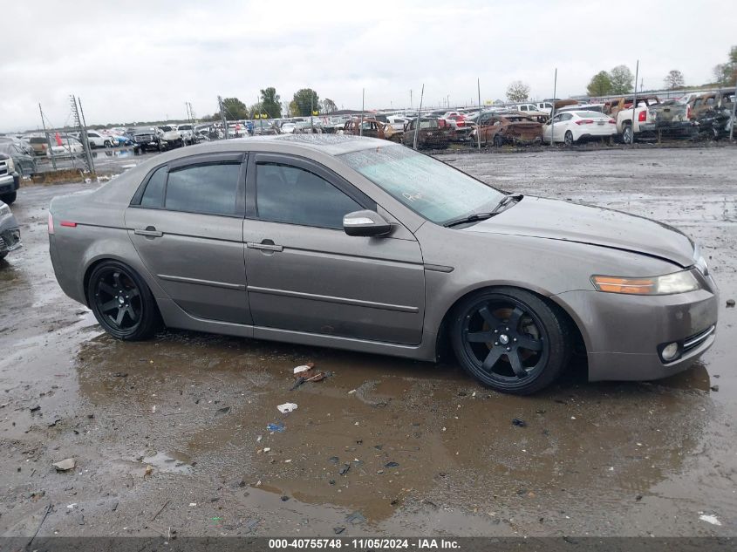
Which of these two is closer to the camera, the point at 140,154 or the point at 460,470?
the point at 460,470

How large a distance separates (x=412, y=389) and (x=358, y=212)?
1.19 meters

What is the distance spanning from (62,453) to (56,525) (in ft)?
2.39

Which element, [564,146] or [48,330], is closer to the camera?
[48,330]

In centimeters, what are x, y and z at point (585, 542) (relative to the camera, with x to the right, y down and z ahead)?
(90, 110, 259)

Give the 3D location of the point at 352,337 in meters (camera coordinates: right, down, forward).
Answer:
(-0.11, 0.41, 4.23)

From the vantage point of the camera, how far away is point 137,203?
4.91 metres

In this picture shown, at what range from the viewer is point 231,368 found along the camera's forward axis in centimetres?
457

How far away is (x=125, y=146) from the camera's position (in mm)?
47969

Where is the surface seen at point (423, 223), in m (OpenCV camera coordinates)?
(0.35, -0.33, 3.96)

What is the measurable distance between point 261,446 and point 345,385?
82 cm

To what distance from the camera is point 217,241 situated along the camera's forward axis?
4469mm

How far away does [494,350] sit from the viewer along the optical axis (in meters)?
3.86

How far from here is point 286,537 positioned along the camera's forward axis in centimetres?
275

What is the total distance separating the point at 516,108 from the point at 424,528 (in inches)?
1680

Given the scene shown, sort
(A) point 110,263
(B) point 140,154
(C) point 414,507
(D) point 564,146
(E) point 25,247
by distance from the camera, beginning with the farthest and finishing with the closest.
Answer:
(B) point 140,154, (D) point 564,146, (E) point 25,247, (A) point 110,263, (C) point 414,507

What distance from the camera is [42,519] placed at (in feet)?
9.87

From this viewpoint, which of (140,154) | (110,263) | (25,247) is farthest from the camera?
(140,154)

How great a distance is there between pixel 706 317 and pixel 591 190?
8829 millimetres

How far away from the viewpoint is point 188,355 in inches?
192

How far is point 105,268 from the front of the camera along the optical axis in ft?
16.4

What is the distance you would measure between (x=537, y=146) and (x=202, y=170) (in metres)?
21.7
